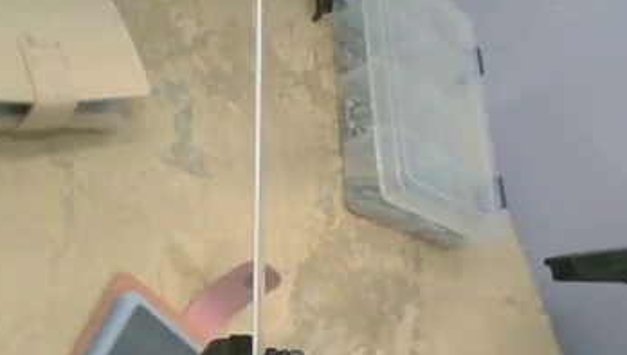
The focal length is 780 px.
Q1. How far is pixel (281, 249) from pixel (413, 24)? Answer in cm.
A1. 21.5 cm

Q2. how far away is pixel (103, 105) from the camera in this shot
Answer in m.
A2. 0.360 m

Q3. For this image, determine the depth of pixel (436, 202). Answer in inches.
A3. 20.5 in

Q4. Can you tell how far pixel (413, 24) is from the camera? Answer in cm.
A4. 57.0 cm

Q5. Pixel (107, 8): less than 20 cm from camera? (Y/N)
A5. N

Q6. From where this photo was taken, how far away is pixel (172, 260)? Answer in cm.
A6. 38.2 cm

